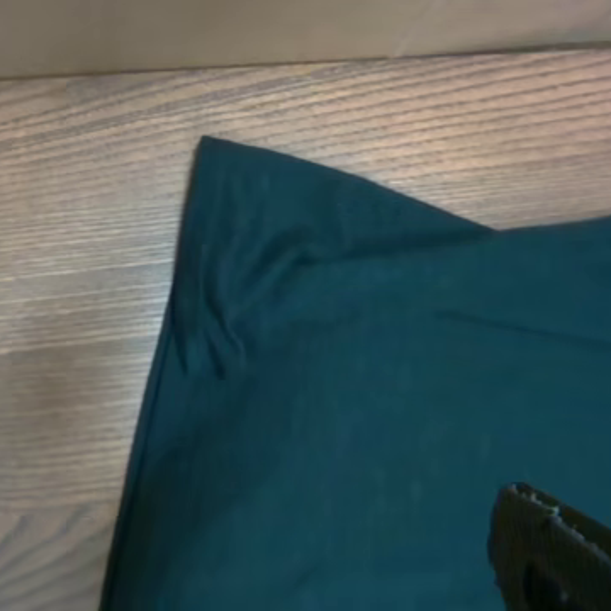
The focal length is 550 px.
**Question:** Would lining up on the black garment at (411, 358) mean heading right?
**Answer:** yes

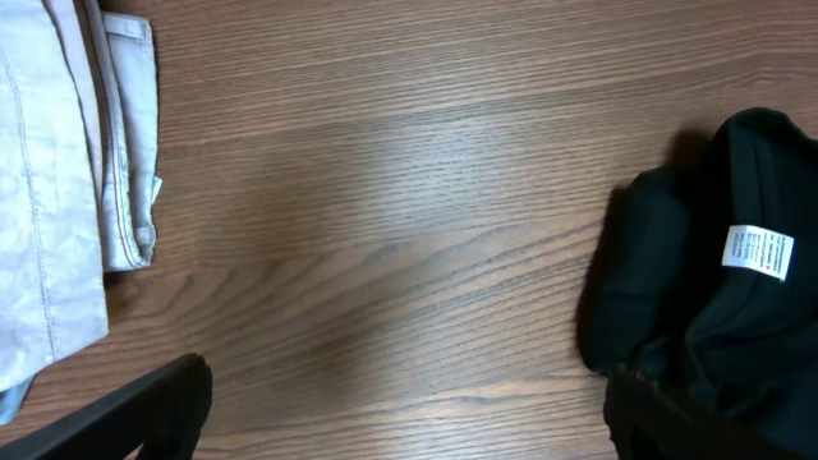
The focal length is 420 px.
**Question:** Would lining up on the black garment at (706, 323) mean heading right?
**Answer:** yes

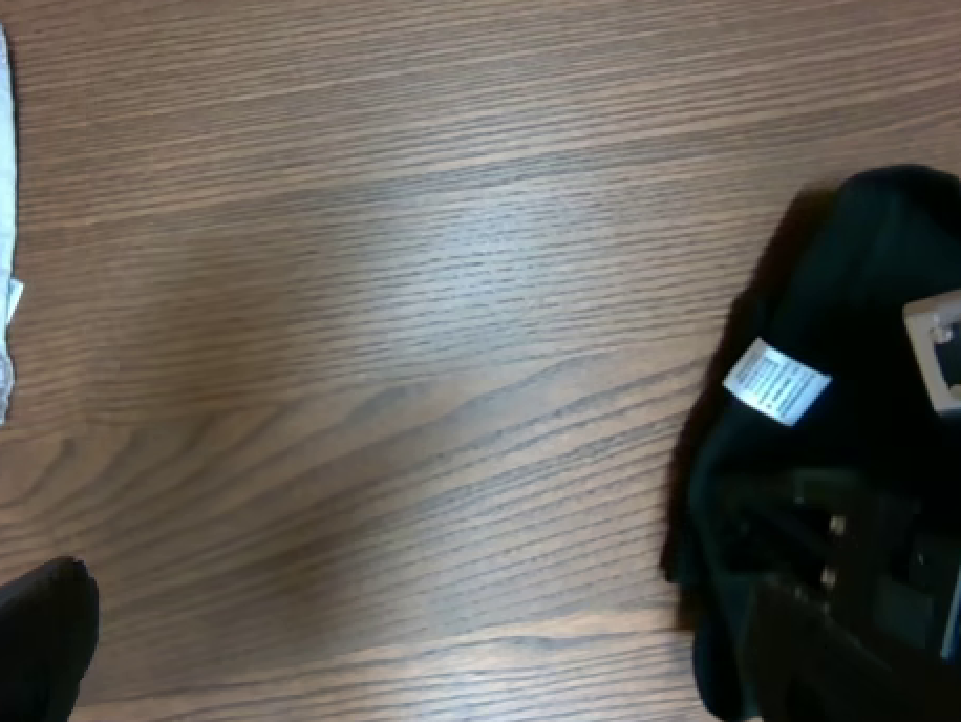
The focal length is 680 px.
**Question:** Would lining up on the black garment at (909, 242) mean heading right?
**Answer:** yes

